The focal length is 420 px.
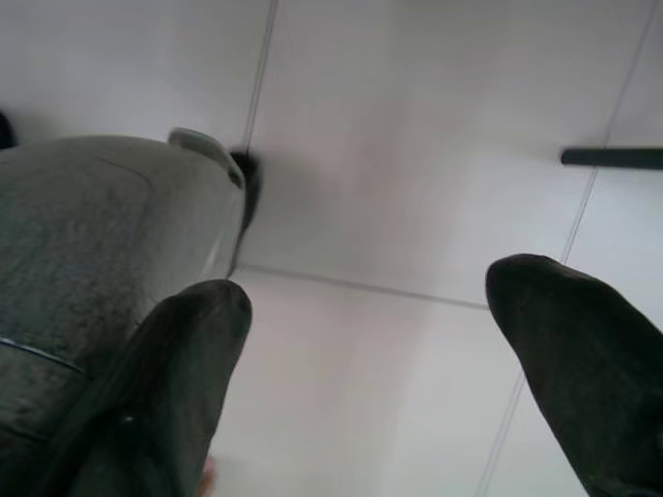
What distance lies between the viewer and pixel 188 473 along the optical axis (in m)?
0.067

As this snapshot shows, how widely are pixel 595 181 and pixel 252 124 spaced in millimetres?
589

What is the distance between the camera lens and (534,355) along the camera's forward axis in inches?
3.34

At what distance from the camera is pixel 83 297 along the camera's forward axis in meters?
0.087

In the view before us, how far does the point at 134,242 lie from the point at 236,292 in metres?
0.037

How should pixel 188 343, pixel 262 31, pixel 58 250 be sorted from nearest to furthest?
pixel 188 343 → pixel 58 250 → pixel 262 31

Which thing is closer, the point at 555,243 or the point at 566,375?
the point at 566,375

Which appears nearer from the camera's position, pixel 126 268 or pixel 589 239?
pixel 126 268

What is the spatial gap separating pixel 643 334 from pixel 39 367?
0.325 ft

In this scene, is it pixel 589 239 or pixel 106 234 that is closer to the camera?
pixel 106 234

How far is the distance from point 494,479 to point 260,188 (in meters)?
0.720

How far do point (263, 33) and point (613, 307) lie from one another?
58.7cm

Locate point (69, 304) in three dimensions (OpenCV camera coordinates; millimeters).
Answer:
(-53, 13, 84)

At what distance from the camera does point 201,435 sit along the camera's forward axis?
2.85 inches

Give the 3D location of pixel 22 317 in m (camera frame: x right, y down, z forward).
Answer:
(-0.058, 0.014, 0.079)

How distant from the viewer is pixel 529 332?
8.6cm

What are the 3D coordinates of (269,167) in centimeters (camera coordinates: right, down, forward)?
(-8.8, -10.4, 59.3)

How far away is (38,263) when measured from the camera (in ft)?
0.293

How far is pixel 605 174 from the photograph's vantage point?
0.727m

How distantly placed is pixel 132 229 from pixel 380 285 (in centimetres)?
58.9

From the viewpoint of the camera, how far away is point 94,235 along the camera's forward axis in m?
0.102

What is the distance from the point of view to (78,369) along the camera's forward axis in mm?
76

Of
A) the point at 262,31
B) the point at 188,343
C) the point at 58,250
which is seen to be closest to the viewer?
the point at 188,343
